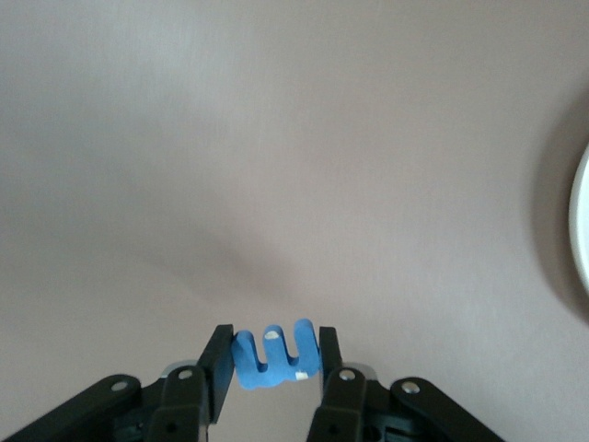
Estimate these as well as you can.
<question>Give the depth of the spot at pixel <550, 386> relative to the camera. Reply in plain English.</question>
<answer>9.3 inches.</answer>
<question>How far is the spot at pixel <72, 219> from me, looking through this camera? Reply in plain English.</question>
<answer>It's roughly 9.0 inches from the lens.</answer>
<question>Estimate the distance from the camera to the spot at pixel <262, 300>. Reply in plain English.</question>
<answer>9.1 inches from the camera.</answer>
<question>Depth of the spot at pixel <479, 135> from the viewer? Reply in plain English.</question>
<answer>The depth is 8.9 inches.</answer>
